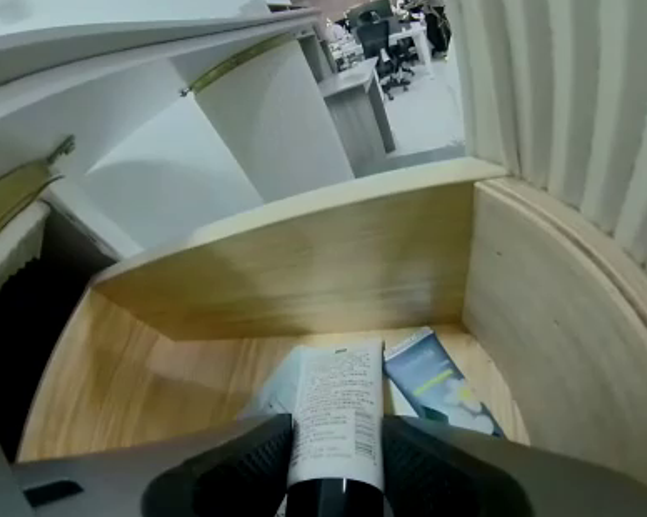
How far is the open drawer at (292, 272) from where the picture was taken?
Relative to the camera, the open drawer at (292, 272) sits at a depth of 11.9 cm.
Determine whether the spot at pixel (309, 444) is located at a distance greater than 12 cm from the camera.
No
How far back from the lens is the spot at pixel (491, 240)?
The spot at pixel (491, 240) lies at roughly 7.5 cm from the camera.
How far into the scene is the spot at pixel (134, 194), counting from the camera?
The scene depth at the spot at pixel (134, 194) is 61.3 cm.
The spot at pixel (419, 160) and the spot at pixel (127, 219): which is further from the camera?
Depth comparison of the spot at pixel (419, 160) and the spot at pixel (127, 219): the farther is the spot at pixel (419, 160).
